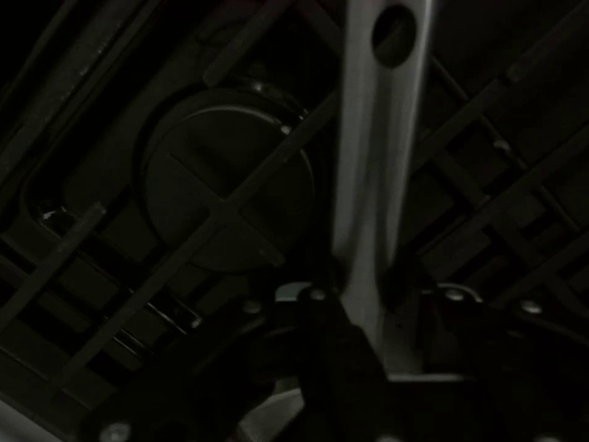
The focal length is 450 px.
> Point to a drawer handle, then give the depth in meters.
I'd need a view that shows the drawer handle, and this one doesn't.
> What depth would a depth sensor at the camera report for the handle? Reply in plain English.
About 0.143 m.
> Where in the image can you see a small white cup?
This photo doesn't show any small white cup.
